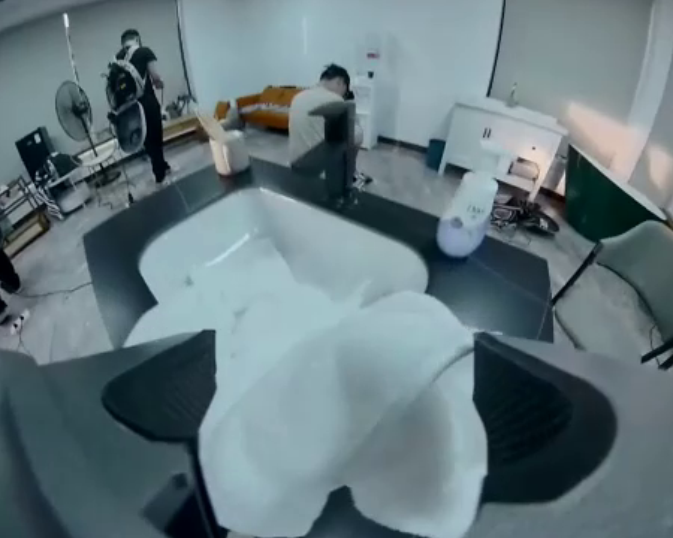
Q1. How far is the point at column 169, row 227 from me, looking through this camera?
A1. 14.6 inches

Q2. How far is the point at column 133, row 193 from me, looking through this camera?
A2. 76.6 inches

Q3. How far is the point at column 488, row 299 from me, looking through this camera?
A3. 10.9 inches

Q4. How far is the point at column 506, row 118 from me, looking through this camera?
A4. 54.5 inches

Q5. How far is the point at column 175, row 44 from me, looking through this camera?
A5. 83.5 inches

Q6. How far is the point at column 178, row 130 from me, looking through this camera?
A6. 99.4 inches

